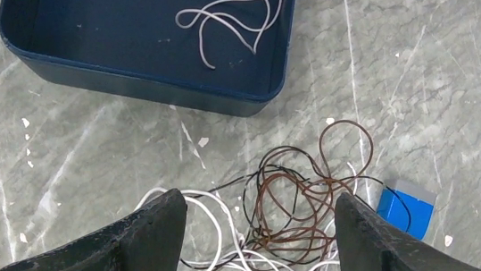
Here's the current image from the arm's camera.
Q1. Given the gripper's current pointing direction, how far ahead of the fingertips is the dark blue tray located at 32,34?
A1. Around 0.163 metres

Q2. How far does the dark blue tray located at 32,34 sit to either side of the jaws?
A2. 0.175 metres to the left

